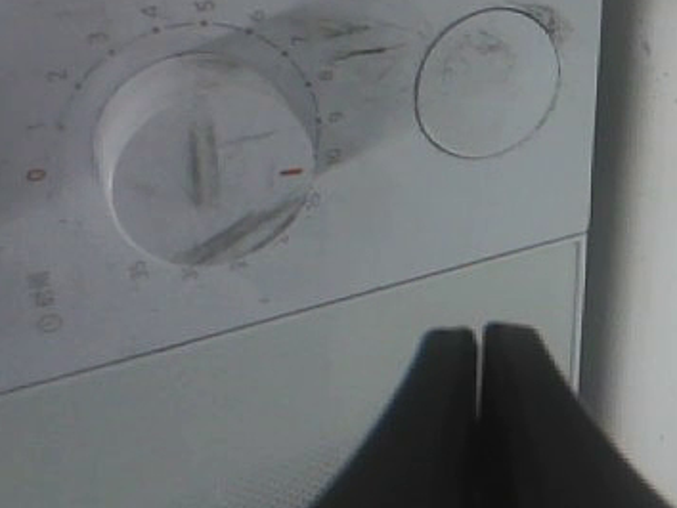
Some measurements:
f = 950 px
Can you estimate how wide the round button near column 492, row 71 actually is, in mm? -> 34 mm
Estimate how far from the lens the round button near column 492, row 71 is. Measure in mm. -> 205 mm
